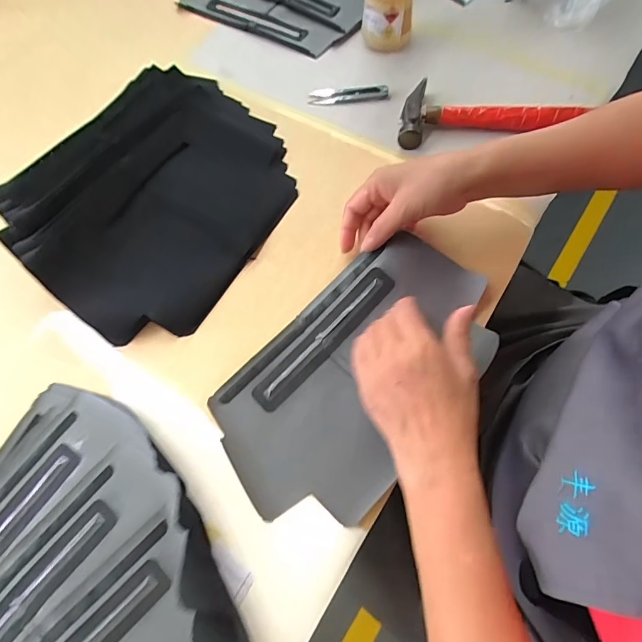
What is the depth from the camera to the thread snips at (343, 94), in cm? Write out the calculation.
Edge pixels: (308, 98), (389, 92)
Actual size across the line of sight ≈ 10.9 cm
Size in the image = √((389 − 308)² + (98 − 92)²) = 81 px
Focal length ≈ 400 px
Distance = focal length × actual size / size in the image = 400 × 10.9 / 81 = 53.8 cm
